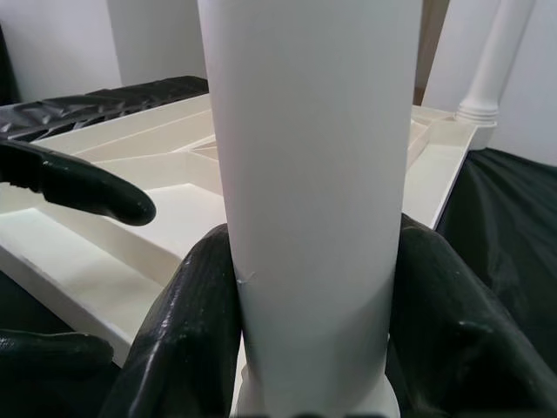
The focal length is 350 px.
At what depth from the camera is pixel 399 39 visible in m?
0.056

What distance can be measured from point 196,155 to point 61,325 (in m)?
0.205

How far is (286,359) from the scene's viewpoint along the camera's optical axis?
7.2cm

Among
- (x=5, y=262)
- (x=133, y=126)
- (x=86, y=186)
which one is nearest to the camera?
(x=86, y=186)

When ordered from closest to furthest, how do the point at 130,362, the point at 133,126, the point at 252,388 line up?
the point at 130,362 → the point at 252,388 → the point at 133,126

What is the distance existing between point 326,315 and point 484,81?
2.121 ft

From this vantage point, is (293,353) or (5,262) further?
(5,262)

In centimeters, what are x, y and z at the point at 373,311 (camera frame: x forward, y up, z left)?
(6.9, -2.1, -1.9)

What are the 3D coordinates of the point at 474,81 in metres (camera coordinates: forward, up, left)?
(0.589, 0.206, -0.326)

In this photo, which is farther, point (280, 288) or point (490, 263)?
point (490, 263)

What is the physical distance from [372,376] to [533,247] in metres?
0.328

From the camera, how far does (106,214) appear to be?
170 millimetres

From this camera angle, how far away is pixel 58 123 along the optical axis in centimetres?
55.4

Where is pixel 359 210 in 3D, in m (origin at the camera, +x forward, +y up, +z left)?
(0.060, -0.001, -0.014)

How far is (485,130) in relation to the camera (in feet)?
1.926

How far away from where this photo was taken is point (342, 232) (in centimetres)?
6.1

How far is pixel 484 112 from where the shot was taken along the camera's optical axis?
1.915ft

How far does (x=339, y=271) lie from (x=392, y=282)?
0.016 m

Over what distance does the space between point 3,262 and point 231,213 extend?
253mm

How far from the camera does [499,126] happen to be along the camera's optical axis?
607 millimetres

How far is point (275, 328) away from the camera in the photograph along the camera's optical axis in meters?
0.070

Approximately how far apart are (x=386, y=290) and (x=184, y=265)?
0.040 meters

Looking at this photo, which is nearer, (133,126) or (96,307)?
(96,307)
